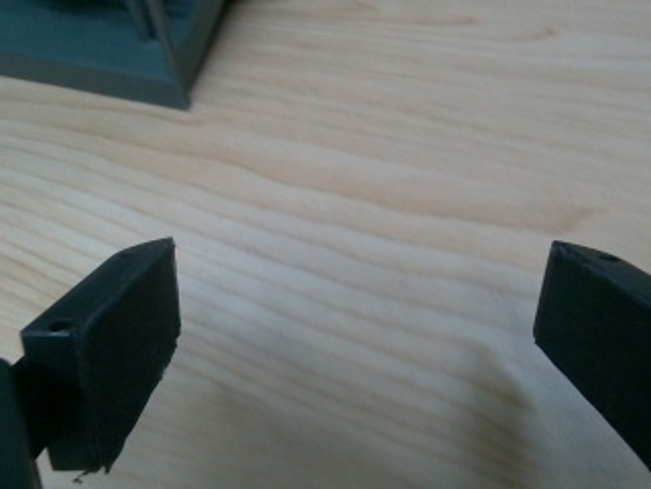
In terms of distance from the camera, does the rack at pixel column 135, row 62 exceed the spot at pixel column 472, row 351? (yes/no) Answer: Yes.
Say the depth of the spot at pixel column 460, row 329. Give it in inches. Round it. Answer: It's about 5 in away.
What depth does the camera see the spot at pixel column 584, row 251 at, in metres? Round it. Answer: It's 0.08 m away.
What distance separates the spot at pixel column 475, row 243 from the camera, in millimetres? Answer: 131 mm from the camera.
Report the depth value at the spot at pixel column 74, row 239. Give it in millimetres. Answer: Its depth is about 135 mm.
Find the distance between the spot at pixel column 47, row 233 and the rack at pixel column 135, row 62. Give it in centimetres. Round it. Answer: Just about 7 cm.
